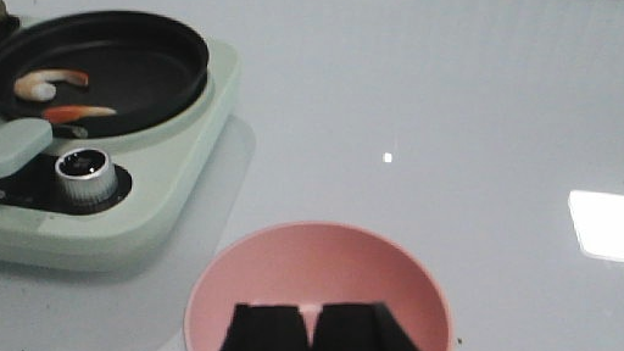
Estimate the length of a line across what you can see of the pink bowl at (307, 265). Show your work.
Actual span ≈ 13.2 cm
Edges: (189, 302), (440, 293)
Span in the image = sqrt((440 - 189)^2 + (302 - 293)^2) = 251 px
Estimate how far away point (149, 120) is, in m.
0.426
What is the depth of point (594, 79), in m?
0.631
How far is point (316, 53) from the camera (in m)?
0.661
